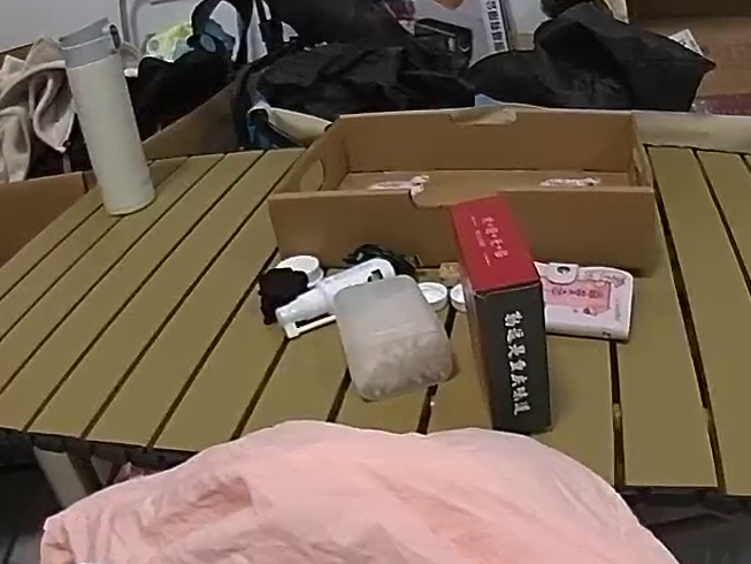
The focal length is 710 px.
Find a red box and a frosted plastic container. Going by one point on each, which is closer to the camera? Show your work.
Red box: at (504, 309), depth ≈ 35.8 cm
Frosted plastic container: at (392, 340), depth ≈ 44.3 cm
Compare the depths: 35.8 < 44.3
Closer: red box
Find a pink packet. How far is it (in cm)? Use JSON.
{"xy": [582, 299], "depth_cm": 49.8}
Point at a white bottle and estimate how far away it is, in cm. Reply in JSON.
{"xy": [330, 294], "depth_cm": 52.3}
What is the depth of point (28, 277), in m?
0.66
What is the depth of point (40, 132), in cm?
89.2
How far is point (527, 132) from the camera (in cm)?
69.6
